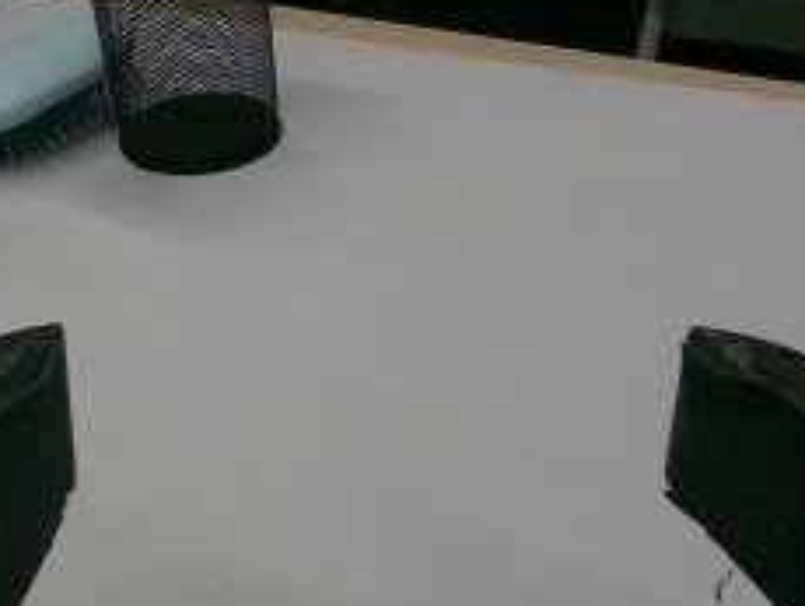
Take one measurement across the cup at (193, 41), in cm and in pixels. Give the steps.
Real span ≈ 7.4 cm
Opposite edges: (102, 48), (270, 36)
Apparent span = √((270 - 102)² + (48 - 36)²) = 168 px
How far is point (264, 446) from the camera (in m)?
0.226
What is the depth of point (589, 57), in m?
0.506
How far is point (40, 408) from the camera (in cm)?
8.1
